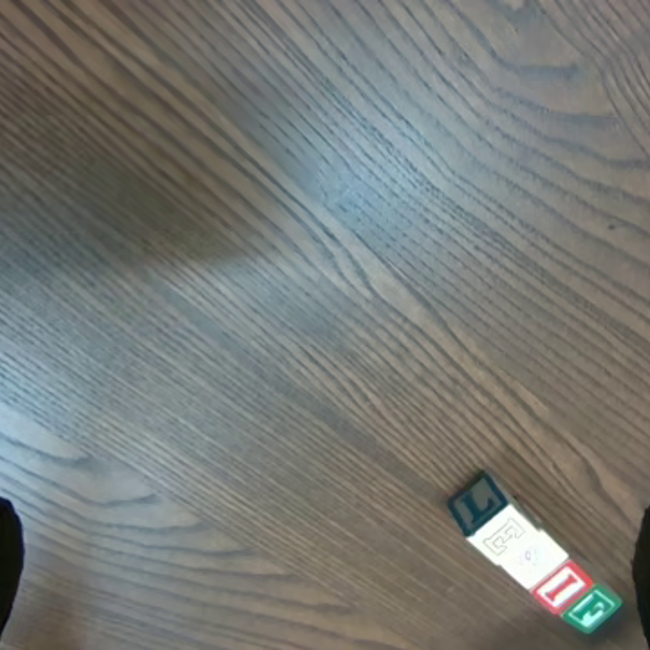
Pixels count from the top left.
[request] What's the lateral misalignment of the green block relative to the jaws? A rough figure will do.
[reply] Right: 7 inches
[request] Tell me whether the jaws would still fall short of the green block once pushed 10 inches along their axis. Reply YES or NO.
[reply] NO
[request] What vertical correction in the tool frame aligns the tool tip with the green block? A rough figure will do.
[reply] Down: 9 inches
